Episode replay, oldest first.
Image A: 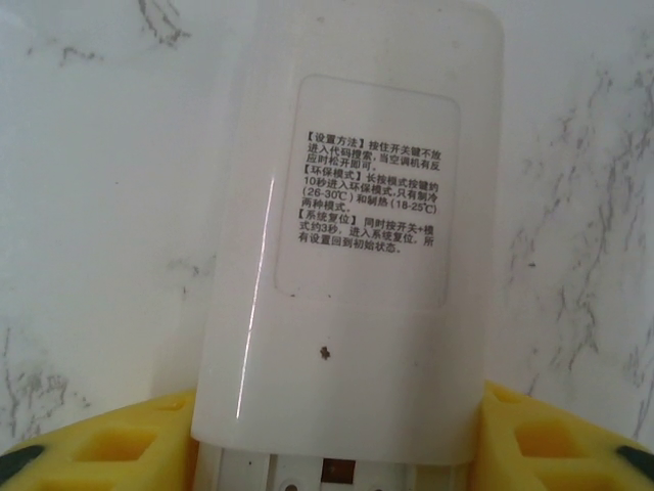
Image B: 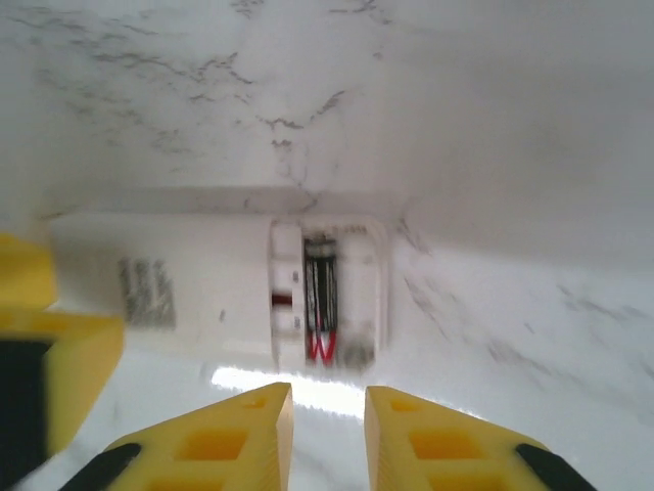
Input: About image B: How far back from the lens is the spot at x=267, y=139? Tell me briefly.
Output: Maybe 13.9 cm.
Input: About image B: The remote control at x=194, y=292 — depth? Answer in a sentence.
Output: The camera is 13.6 cm from the remote control at x=194, y=292.
